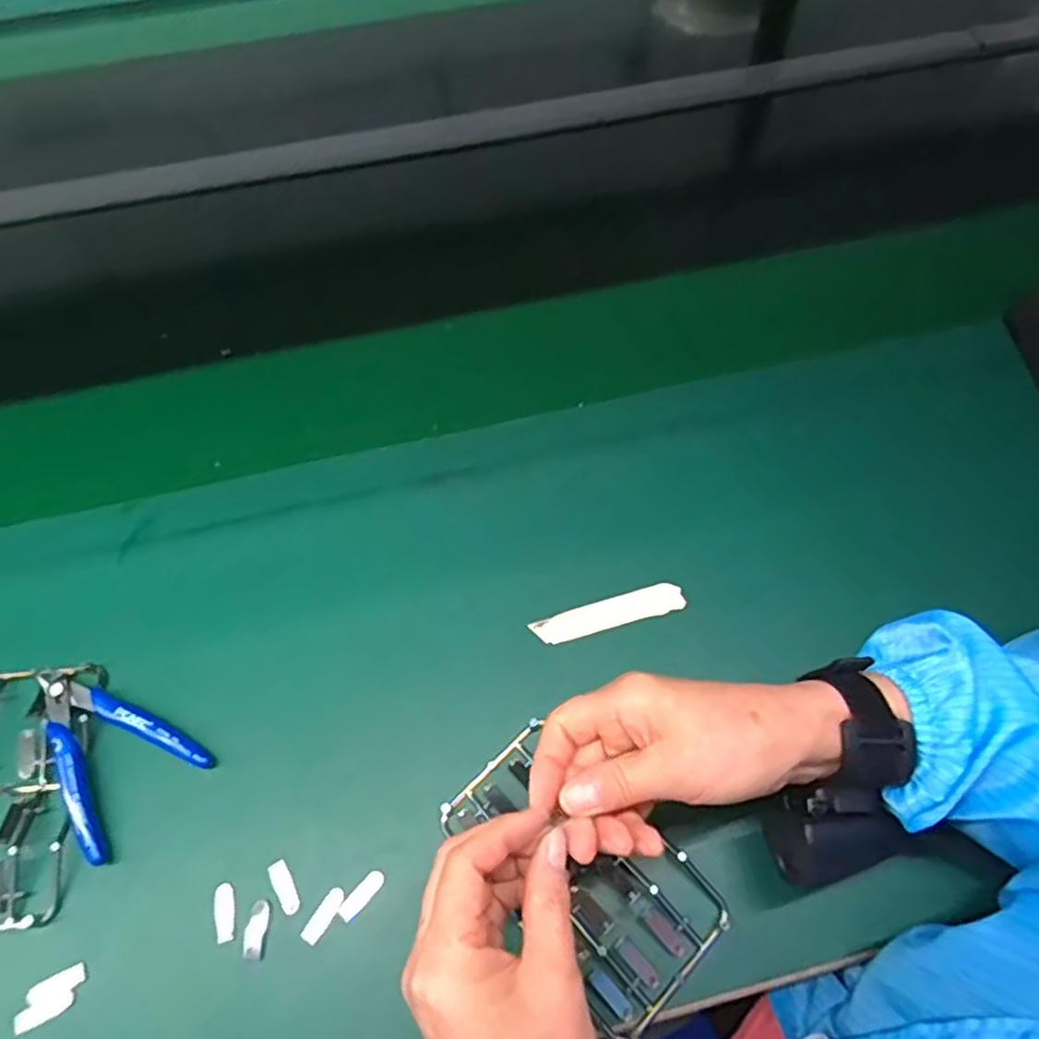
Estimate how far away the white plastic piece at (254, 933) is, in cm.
36.0
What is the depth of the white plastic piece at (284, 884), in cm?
37.2
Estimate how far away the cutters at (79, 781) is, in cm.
40.4
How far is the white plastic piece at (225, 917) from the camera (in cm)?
36.6
